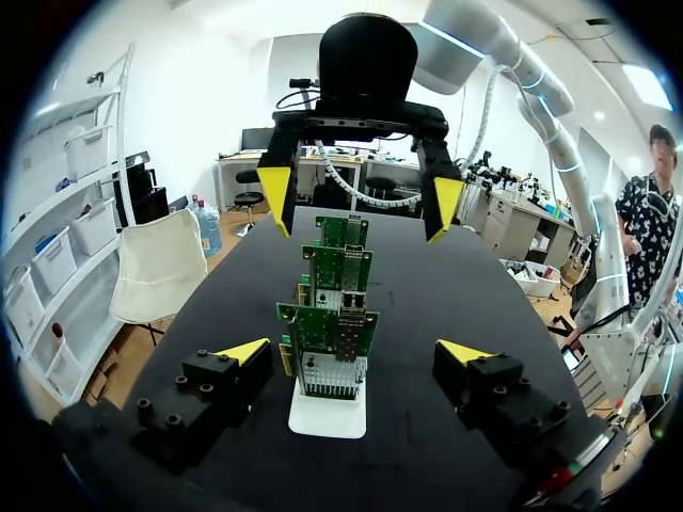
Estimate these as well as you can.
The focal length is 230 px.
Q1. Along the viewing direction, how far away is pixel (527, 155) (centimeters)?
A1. around 225.9 centimeters

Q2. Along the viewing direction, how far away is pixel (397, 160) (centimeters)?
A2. around 247.8 centimeters

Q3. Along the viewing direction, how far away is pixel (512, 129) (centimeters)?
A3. around 214.8 centimeters

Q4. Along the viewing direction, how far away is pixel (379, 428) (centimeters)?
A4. around 19.1 centimeters

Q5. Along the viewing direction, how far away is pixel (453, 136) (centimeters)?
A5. around 245.3 centimeters

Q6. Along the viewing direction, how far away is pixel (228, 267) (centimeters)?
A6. around 40.6 centimeters

